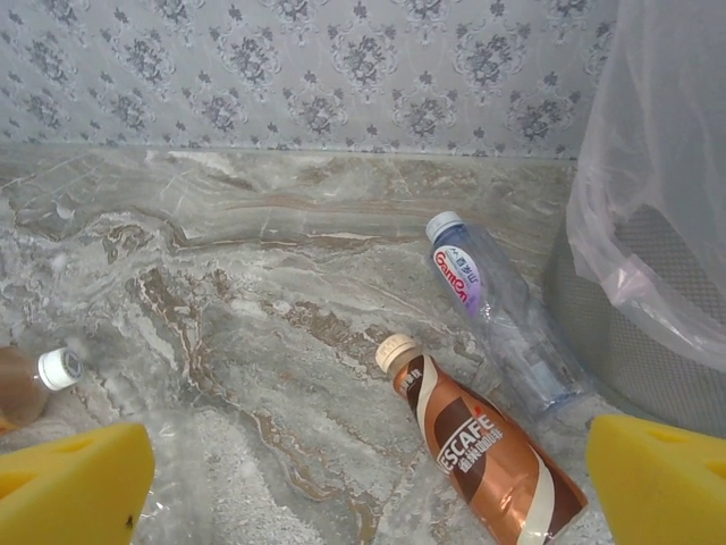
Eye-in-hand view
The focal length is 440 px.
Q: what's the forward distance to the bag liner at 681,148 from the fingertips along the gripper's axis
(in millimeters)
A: Still 96 millimeters.
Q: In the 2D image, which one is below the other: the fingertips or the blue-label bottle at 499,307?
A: In the 2D image, the fingertips are below the blue-label bottle at 499,307.
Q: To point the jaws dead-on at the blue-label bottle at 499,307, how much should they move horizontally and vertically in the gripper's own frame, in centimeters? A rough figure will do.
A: The gripper should go 10 centimeters to the right and 9 centimeters down.
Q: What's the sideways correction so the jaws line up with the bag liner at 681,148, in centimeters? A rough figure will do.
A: About 12 centimeters to the right.
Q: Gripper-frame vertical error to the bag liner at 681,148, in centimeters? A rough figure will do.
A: In the gripper's frame, the vertical correction needed to align with the bag liner at 681,148 is 4 centimeters up.
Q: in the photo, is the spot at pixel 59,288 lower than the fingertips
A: No.
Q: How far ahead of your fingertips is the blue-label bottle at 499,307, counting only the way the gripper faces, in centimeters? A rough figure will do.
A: Roughly 21 centimeters ahead of the tips.
